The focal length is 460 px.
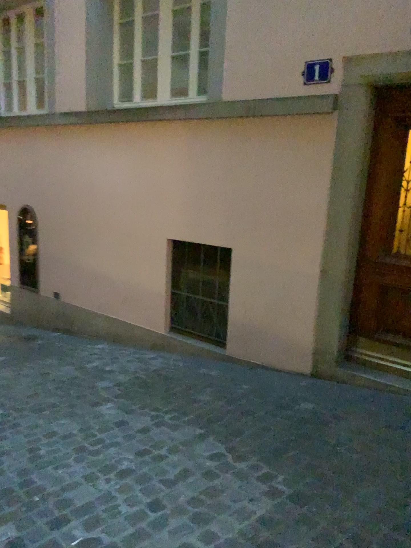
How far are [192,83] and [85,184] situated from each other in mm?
1599

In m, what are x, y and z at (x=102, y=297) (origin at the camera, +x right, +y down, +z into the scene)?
(-1.11, 0.32, 4.95)

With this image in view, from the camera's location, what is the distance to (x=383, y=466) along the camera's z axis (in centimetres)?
230

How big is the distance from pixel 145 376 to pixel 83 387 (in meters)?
0.50

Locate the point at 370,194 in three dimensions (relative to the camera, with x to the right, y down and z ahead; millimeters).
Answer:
(1211, -535, 3336)

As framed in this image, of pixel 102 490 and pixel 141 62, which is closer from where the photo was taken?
pixel 102 490

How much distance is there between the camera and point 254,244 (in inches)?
146

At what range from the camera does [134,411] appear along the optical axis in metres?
3.09

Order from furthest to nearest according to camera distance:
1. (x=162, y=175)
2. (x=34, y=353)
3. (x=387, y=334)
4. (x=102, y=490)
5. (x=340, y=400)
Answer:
(x=34, y=353) > (x=162, y=175) > (x=387, y=334) > (x=340, y=400) > (x=102, y=490)

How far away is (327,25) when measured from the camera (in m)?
3.14

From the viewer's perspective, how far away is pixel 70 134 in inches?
195

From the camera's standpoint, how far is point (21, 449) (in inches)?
104

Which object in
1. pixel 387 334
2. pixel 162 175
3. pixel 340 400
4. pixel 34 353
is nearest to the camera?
pixel 340 400

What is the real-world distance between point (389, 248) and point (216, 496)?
2142mm

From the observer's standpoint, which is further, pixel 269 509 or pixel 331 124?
pixel 331 124

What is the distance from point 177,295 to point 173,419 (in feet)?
5.52

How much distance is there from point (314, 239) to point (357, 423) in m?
1.33

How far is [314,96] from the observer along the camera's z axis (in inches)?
127

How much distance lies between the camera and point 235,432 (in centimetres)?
272

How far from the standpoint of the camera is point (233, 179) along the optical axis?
12.3 ft

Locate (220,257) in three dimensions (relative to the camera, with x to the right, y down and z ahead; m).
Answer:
(0.14, -0.10, 3.98)

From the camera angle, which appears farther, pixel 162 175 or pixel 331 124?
pixel 162 175

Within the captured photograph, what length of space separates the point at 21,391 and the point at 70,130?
111 inches
